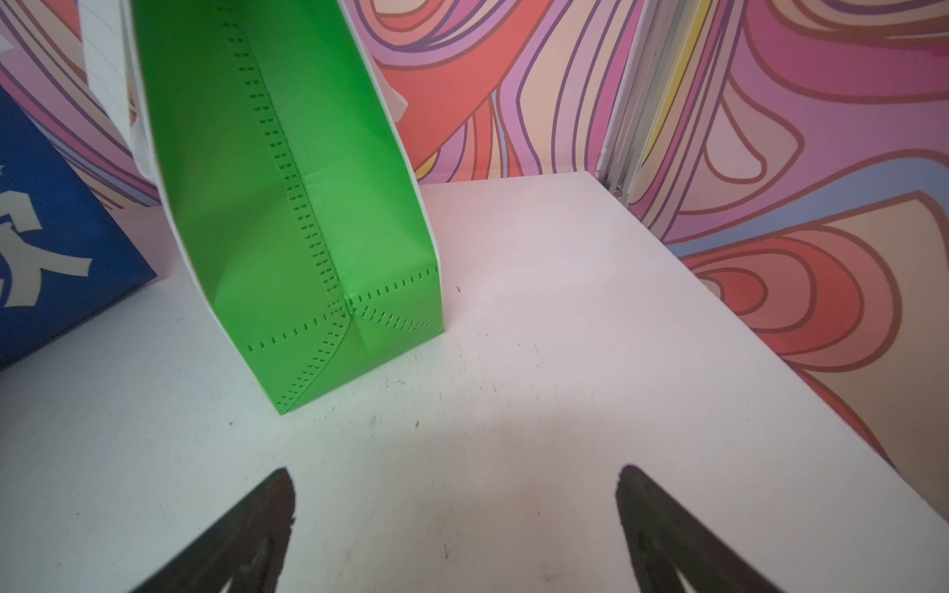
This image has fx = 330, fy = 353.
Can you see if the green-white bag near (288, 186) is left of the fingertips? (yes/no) Yes
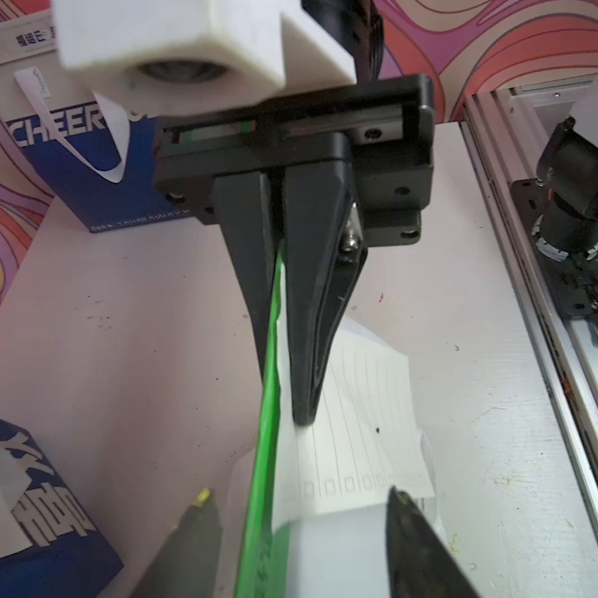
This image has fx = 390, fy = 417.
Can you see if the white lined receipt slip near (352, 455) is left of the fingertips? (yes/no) No
